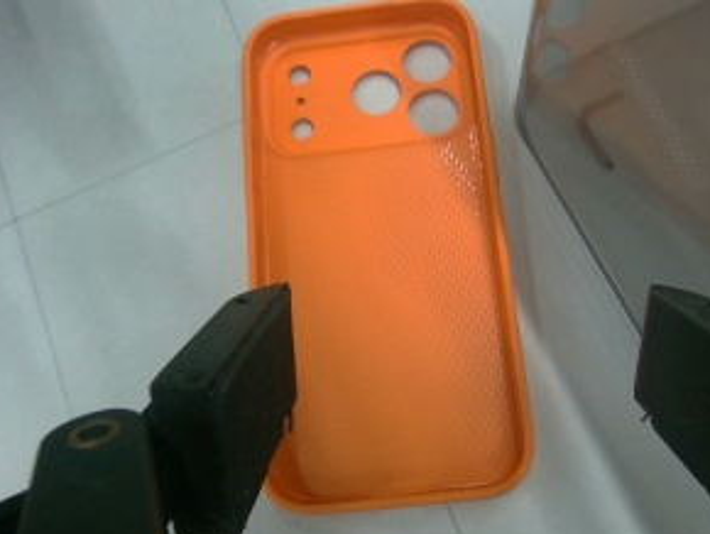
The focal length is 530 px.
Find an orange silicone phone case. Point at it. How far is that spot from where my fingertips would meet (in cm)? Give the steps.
Where the fingertips would meet: pixel (459, 324), depth ≈ 11.2 cm
Orange silicone phone case: pixel (373, 194), depth ≈ 16.9 cm
Ahead = object depth − fingertip depth = 16.9 − 11.2 = 5.7 cm
Right of the fingertips ≈ -2.3 cm
Down from the fingertips ≈ -3.8 cm
Distance = √(ahead² + right² + down²) = √(5.7² + (-2.3)² + (-3.8)²) = 7.2 cm
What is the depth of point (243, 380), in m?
0.08
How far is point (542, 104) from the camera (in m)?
0.14
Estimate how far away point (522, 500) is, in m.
0.15
